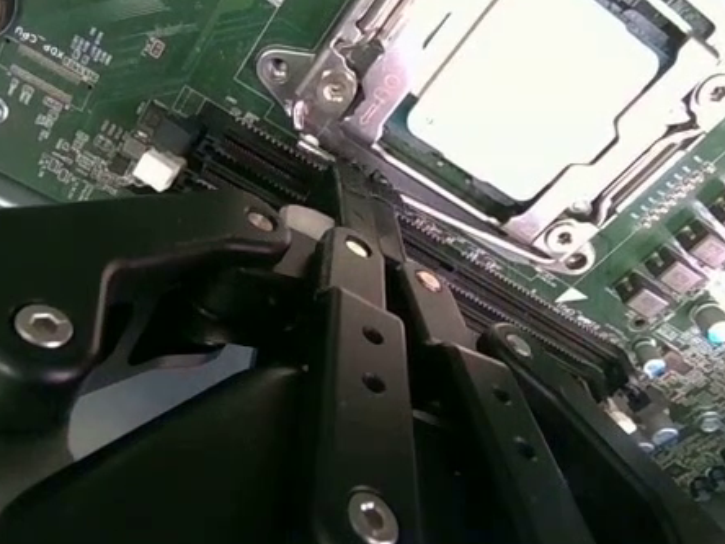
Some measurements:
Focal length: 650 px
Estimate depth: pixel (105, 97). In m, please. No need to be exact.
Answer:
Seen from the camera, pixel (105, 97) lies at a depth of 0.15 metres.
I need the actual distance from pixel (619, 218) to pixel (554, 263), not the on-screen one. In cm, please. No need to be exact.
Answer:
distance from pixel (619, 218) to pixel (554, 263) is roughly 2 centimetres
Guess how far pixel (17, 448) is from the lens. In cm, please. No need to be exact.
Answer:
The distance from the camera to pixel (17, 448) is 7 centimetres.
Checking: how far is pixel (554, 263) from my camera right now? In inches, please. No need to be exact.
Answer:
The camera is separated from pixel (554, 263) by 7 inches.
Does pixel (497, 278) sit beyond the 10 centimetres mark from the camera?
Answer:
Yes.
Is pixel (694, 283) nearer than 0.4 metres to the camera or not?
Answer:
Yes.
